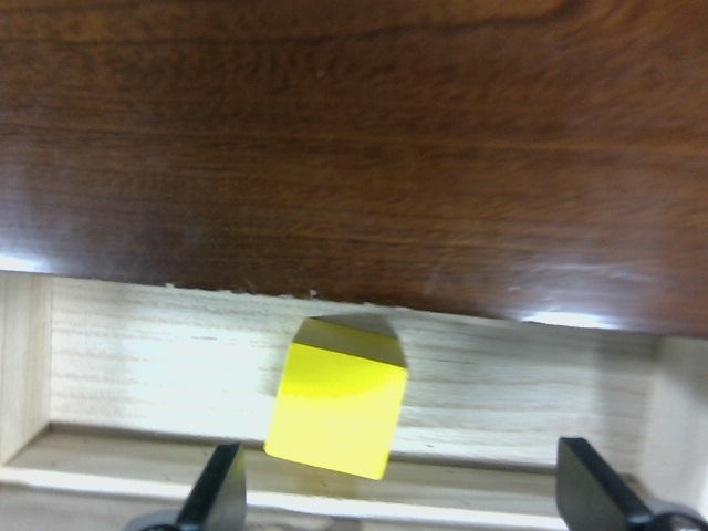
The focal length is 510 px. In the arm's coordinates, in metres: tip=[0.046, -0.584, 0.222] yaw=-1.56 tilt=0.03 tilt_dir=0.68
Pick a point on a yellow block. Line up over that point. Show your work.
Yellow block: at (343, 386)
Spot straight below the gripper: (389, 394)
Error right in the image ≈ -0.019 m
Error up in the image ≈ 0.004 m
Image right, in the arm's axes = (cos(yaw), sin(yaw)) = (cos(-1.56), sin(-1.56)) = (0.011, -1.000)
Image up, in the arm's axes = (-sin(yaw), cos(yaw)) = (1.000, 0.011)
Move = error right * image right + error up * image up = -0.019 * (0.011, -1.000) + 0.004 * (1.000, 0.011) = (0.004, 0.019) m
Goal = tip + move = (0.046, -0.584) + (0.004, 0.019) = (0.050, -0.565) m
Length of the move = sqrt(0.004^2 + 0.019^2) = 0.019 m
Lined up already (within 0.02 m)? 0.019 < 0.02, so yes
